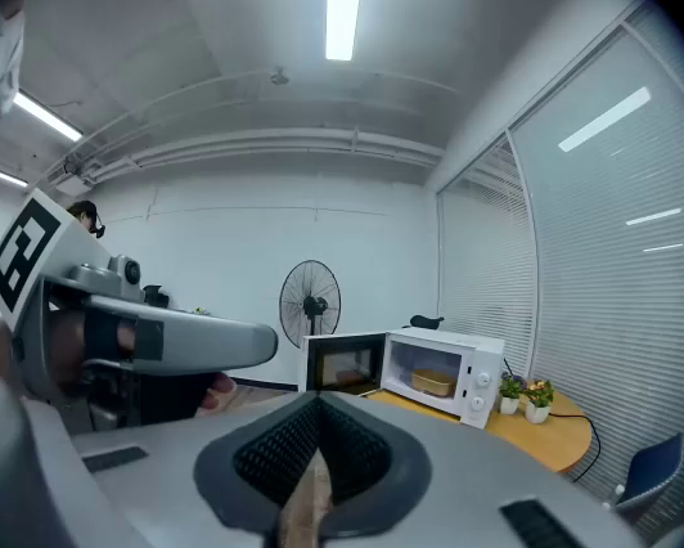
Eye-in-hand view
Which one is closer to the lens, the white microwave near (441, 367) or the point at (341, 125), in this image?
That would be the white microwave near (441, 367).
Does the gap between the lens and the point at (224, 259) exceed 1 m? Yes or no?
Yes
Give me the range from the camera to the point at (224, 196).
I'd estimate 2.02 m.
